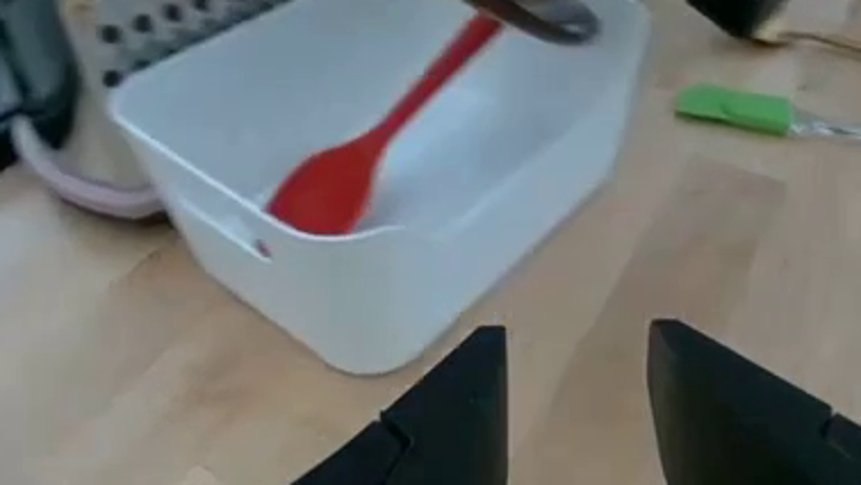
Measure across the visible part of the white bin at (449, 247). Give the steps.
Actual span ≈ 21.7 cm
Opposite edges: (199, 261), (634, 4)
Span in pixels = √((634 - 199)² + (261 - 4)²) = 505 px
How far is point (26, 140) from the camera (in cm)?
34.2
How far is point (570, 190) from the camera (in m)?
0.332
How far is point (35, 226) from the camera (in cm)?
34.3
